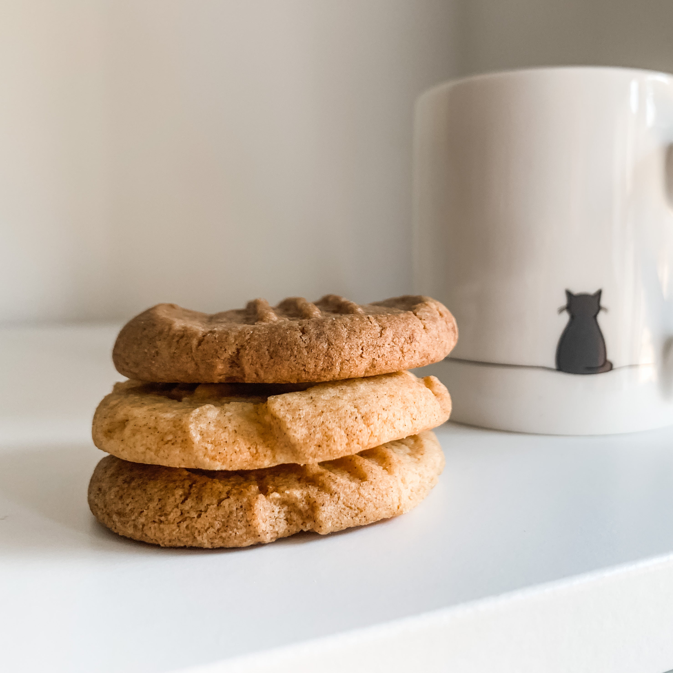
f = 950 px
Question: What depth does the camera see the round cookie at pixel column 265, row 420 at? Answer in centimetres.
Answer: It's 17.3 centimetres away.

Question: Say the depth of the darker brown cookie at pixel column 284, row 340. Answer in centimetres.
Answer: About 17.6 centimetres from the camera.

Question: Could you estimate how far pixel column 454, row 562 is from the camera? Answer in centimetres.
Answer: 16.5 centimetres from the camera.

